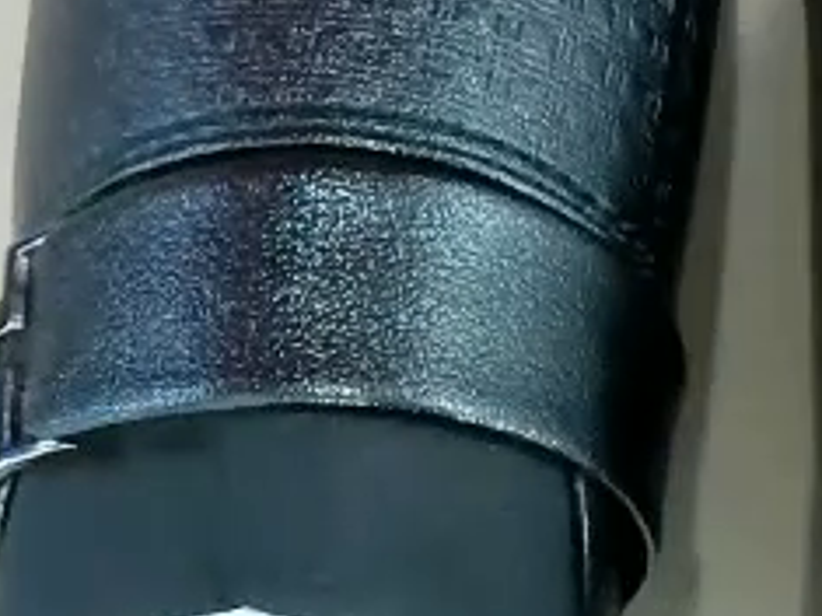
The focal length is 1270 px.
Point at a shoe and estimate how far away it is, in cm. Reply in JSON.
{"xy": [320, 379], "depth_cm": 10.5}
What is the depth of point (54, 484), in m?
0.111
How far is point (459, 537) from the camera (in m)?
0.108
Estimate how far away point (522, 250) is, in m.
0.114
